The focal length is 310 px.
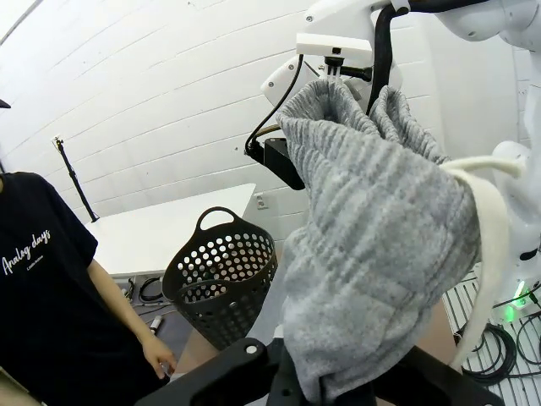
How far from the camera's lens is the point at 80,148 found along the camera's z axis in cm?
199.7

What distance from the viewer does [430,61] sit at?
137.7 cm

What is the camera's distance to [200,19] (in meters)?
1.49

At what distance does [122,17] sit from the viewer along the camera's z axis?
4.937 feet

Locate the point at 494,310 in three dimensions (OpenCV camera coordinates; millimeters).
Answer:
(587, 270, 619)

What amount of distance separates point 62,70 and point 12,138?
0.99m

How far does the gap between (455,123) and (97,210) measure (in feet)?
8.71

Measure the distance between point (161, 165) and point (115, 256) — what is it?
0.93 metres

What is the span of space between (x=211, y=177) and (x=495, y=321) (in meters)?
1.72

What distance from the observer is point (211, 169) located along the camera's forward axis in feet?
6.26

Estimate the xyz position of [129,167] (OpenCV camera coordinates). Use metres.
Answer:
(-1.002, -0.291, 2.010)

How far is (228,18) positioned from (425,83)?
1154 mm

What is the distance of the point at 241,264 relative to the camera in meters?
0.70

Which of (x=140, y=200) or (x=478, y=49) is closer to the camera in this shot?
(x=478, y=49)

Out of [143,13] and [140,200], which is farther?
[140,200]

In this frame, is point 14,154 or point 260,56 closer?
point 260,56

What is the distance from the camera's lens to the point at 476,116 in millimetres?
1463

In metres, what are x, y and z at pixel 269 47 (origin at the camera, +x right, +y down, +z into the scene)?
(-0.007, -0.884, 1.534)

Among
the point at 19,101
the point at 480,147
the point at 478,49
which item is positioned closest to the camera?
the point at 478,49

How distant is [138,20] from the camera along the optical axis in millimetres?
1515

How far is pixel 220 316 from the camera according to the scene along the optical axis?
0.51 metres

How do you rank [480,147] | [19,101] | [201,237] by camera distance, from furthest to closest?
[19,101]
[480,147]
[201,237]

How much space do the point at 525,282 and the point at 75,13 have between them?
2667 millimetres
